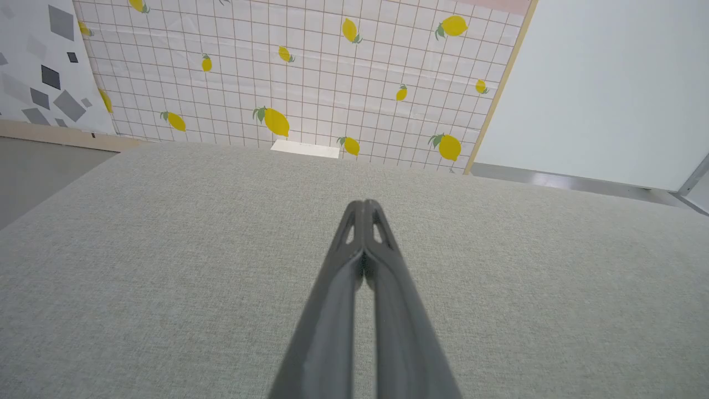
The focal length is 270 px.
Pixel (x=473, y=297) and pixel (x=648, y=75): which is further from the camera? Tell me briefly.
I'd go with pixel (x=648, y=75).
Which is the far one, pixel (x=242, y=294) or pixel (x=585, y=200)? Tell me briefly.
Probably pixel (x=585, y=200).
Camera-to-pixel (x=178, y=254) range? No need to be exact. Tell me briefly.
Depth: 230 millimeters.
Depth to pixel (x=348, y=43), please. No need to be exact. Tell me briefly.
758 millimeters from the camera.
Pixel (x=240, y=31) is how far from the camera? No need to be exact. Tell me briefly.
Pixel (x=240, y=31) sits about 745 millimeters away.
How far is it from pixel (x=242, y=294) over to pixel (x=473, y=297)? No need to be exact. Tell me briefly.
Just about 188 millimeters.
